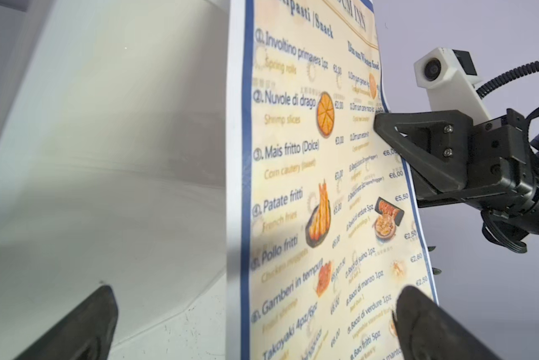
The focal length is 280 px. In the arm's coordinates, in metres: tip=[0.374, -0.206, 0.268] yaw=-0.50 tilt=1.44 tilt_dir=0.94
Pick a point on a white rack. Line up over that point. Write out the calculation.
White rack: at (84, 113)
Going straight down, the gripper lands at: (262, 301)
Error right in the picture ≈ -0.075 m
Error up in the picture ≈ 0.026 m
Picture right, in the arm's axes = (cos(yaw), sin(yaw)) = (cos(-0.50), sin(-0.50)) = (0.878, -0.479)
Picture up, in the arm's axes = (-sin(yaw), cos(yaw)) = (0.479, 0.878)
Move = error right · picture right + error up · picture up = -0.075 · (0.878, -0.479) + 0.026 · (0.479, 0.878) = (-0.053, 0.059) m
Target = tip + move = (0.374, -0.206) + (-0.053, 0.059) = (0.321, -0.147) m
Length of the move = √((-0.053)² + 0.059²) = 0.079 m
Lined up to begin with (within 0.02 m)? 0.079 ≥ 0.02, so no
